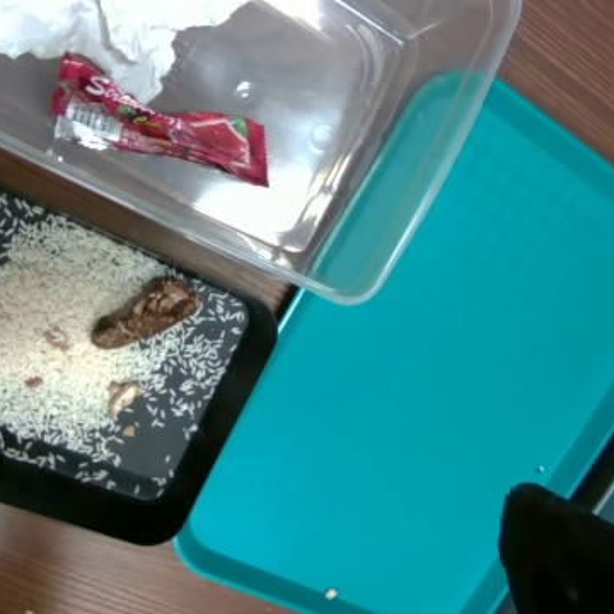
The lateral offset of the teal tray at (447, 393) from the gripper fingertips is 164 mm to the right.
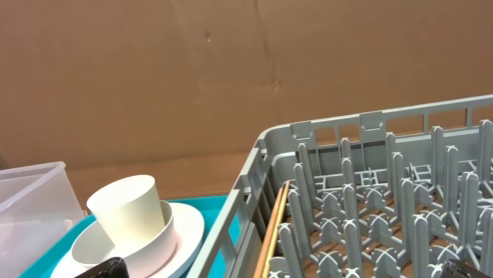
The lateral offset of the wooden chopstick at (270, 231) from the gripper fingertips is 15 mm to the left.
